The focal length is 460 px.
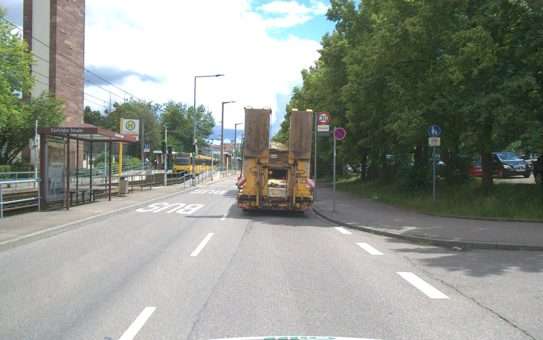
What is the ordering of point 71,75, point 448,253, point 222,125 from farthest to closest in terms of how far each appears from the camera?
1. point 222,125
2. point 71,75
3. point 448,253

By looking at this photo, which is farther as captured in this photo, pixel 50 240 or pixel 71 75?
pixel 71 75

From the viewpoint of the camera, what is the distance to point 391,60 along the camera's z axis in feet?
53.6

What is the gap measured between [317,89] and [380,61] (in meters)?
19.5

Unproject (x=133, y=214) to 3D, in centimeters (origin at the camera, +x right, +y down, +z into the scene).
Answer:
(-457, 144, 1467)

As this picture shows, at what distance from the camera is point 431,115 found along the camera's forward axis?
57.1 feet

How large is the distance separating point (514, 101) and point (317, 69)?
101 ft

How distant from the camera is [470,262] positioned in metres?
7.99

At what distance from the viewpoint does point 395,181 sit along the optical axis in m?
32.2

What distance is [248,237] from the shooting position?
422 inches

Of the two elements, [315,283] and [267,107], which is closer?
[315,283]

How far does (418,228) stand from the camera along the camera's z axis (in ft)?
39.6

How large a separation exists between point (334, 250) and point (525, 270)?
3384mm

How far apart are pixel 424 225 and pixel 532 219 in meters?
2.68

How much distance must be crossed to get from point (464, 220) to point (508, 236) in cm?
340

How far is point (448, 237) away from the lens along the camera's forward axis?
1042cm

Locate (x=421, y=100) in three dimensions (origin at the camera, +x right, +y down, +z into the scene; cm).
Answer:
(533, -234, 1674)

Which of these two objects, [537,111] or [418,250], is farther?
[537,111]

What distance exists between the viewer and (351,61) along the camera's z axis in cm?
2015

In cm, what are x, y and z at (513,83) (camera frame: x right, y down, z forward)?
(670, -225, 1287)

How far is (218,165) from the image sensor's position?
54.9 metres

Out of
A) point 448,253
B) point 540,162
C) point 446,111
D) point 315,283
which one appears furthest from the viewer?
point 446,111

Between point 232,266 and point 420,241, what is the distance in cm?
512
